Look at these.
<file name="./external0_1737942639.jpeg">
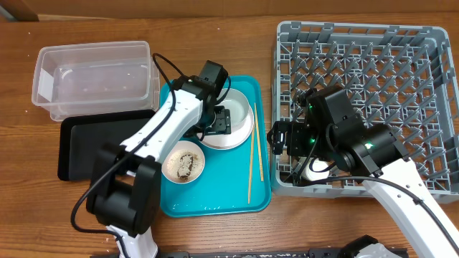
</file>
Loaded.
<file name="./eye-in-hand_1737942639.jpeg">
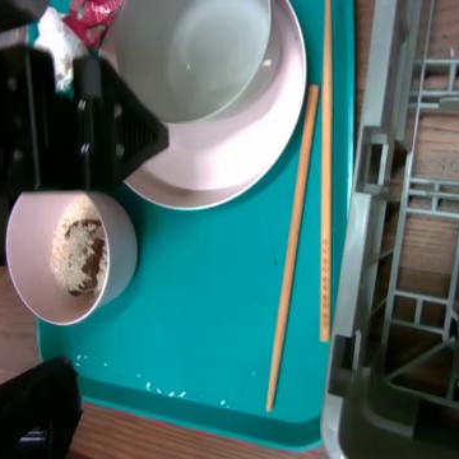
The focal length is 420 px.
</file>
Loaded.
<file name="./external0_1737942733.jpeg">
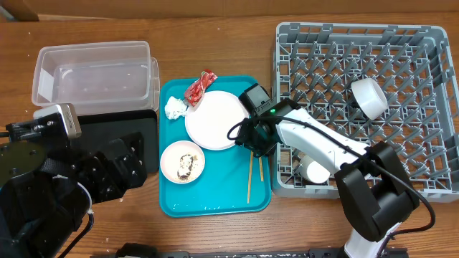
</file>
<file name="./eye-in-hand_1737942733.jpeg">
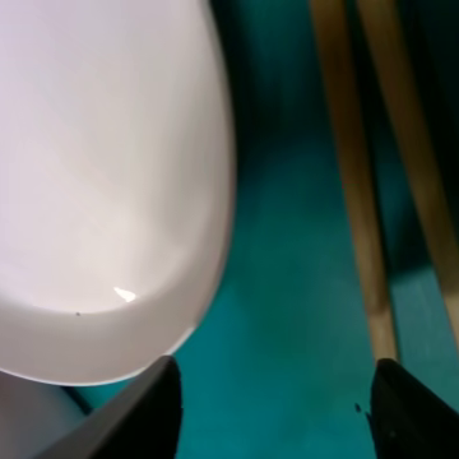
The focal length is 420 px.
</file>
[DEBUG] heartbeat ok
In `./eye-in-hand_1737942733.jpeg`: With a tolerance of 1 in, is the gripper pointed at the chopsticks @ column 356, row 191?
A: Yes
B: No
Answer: B: No
